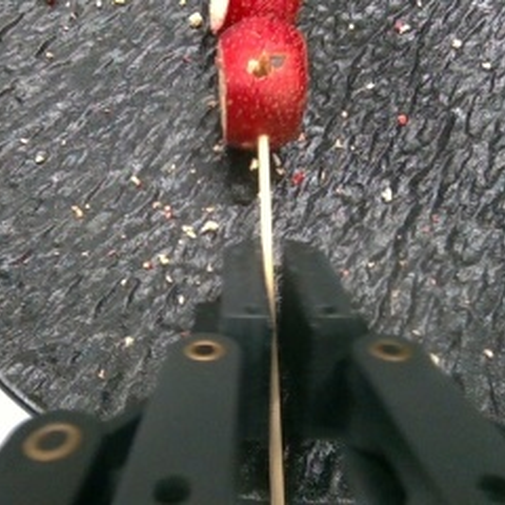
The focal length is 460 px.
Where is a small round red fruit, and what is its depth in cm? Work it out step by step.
Pixel: (261, 47)
Endpoints: (219, 83), (308, 83)
Size in the image = 308 - 219 = 89 px
Real size: about 2.0 cm
Distance from the camera = focal length * real size / size in the image = 460 * 2.0 / 89 = 10.3 cm
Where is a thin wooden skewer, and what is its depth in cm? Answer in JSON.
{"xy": [268, 215], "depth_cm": 12.2}
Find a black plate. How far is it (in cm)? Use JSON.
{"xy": [480, 211], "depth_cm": 12.7}
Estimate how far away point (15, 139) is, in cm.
11.9
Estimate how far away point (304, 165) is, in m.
0.13
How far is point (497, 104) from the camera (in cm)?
13.9
